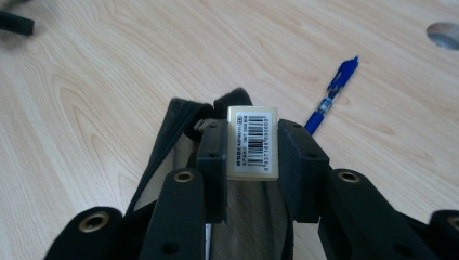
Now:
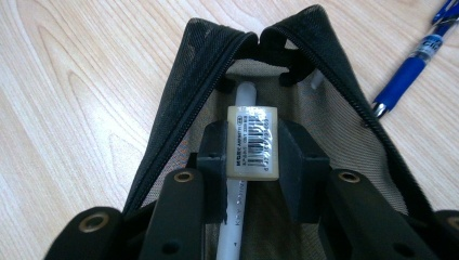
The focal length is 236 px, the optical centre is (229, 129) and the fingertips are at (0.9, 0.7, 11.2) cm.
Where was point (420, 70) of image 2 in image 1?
[321, 119]
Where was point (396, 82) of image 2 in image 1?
[306, 127]
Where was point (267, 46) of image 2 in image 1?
[220, 109]
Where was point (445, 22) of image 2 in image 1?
[333, 90]
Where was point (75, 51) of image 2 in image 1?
[97, 122]
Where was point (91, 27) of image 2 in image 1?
[109, 106]
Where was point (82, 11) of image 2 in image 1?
[104, 96]
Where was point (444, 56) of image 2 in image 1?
[337, 110]
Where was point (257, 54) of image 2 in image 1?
[215, 115]
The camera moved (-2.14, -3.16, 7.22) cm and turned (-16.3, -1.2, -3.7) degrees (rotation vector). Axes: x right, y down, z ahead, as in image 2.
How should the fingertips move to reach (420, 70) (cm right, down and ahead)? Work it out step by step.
Same point in image 1: (321, 119)
Lens distortion: small
With the camera's turn undone = (321, 119) rotated by (16.3, 1.2, 3.7) degrees = (334, 55)
Parallax in x = 334 - 420 = -86 px
Pixels from centre = 334 - 229 = 105 px
Depth = (focal length × move right - pixels from centre × move ahead) / parallax = (236 × (-2.14) - 105 × 7.22) / (-86) = (-505.04 - 758.1) / (-86) = -1263.14 / (-86) = 14.7 cm
Right of the camera ≈ 12.1 cm
Down from the camera ≈ -3.7 cm
From the fingertips = (right, down, depth) - fingertips = (12.1, -3.7, 14.7) - (0.9, 0.7, 11.2) = (11.2, -4.4, 3.5) cm
Would the fingertips close on that exact spot? no
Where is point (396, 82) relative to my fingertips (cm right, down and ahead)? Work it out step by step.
Same point in image 1: (306, 127)
Lens distortion: small
With the camera's turn undone = (306, 127) rotated by (16.3, 1.2, 3.7) degrees = (317, 63)
Parallax in x = 317 - 396 = -79 px
Pixels from centre = 317 - 229 = 88 px
Depth = (focal length × move right - pixels from centre × move ahead) / parallax = (236 × (-2.14) - 88 × 7.22) / (-79) = (-505.04 - 635.36) / (-79) = -1140.4 / (-79) = 14.4 cm
Right of the camera = (x - centre x) × depth / focal length = (396 - 229) × 14.4 / 236 = 10.2 cm
Down from the camera = (y - centre y) × depth / focal length = (82 - 129) × 14.4 / 236 = -2.9 cm
From the fingertips = (right, down, depth) - fingertips = (10.2, -2.9, 14.4) - (0.9, 0.7, 11.2) = (9.3, -3.6, 3.2) cm
Would the fingertips close on that exact spot? no
